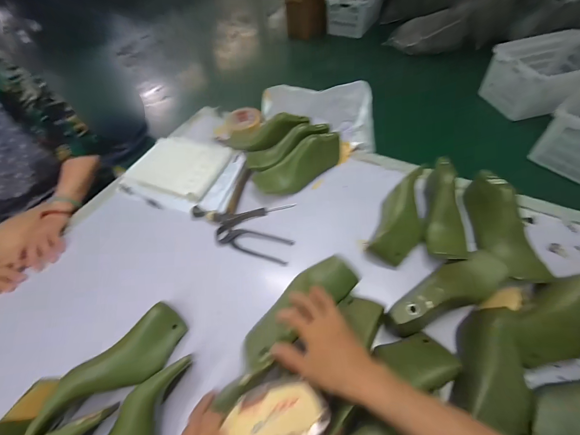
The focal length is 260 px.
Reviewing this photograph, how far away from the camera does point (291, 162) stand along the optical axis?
24.38 inches

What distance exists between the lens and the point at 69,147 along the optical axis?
699 mm

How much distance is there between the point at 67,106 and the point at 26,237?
0.378 metres

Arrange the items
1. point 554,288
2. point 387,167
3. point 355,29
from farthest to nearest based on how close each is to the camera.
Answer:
point 355,29, point 387,167, point 554,288

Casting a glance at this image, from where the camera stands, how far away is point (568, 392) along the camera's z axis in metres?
0.360

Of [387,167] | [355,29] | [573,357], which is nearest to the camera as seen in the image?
[573,357]

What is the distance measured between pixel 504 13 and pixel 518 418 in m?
2.653

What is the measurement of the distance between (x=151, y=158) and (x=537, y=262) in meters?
0.894

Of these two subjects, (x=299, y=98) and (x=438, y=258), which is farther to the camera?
(x=299, y=98)

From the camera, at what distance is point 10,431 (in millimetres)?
368

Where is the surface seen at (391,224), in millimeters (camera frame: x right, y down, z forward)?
(205, 14, 533)

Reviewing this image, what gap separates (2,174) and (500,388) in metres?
1.061

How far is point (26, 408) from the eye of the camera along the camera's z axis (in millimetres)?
377

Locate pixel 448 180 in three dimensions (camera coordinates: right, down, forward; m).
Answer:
(0.310, -0.073, 0.515)

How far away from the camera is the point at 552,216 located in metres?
0.558

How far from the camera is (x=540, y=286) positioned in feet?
1.570

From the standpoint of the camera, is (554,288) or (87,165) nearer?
(554,288)

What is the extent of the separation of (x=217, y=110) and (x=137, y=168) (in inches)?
12.85

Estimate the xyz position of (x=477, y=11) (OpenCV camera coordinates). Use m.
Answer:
(1.405, -1.537, 1.971)

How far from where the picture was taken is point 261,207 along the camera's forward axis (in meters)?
0.618

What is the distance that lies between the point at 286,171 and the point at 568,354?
583mm

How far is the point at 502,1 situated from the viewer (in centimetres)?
183.1

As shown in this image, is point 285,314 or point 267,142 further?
point 267,142
